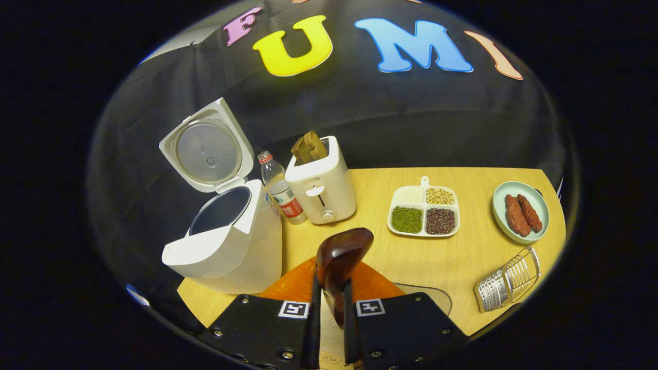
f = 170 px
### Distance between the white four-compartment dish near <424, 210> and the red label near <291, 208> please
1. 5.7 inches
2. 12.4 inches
2

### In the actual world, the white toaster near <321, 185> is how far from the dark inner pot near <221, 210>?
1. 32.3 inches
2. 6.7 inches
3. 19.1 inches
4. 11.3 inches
4

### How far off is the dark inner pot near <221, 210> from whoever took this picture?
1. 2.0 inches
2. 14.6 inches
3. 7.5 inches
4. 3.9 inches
2

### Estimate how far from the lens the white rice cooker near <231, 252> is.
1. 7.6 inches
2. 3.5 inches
1

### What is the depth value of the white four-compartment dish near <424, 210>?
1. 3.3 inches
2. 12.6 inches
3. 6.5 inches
2

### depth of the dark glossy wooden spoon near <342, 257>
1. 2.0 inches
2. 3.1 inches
2

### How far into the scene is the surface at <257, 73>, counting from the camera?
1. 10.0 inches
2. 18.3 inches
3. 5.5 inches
2

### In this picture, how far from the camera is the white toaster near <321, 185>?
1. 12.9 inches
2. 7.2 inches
1

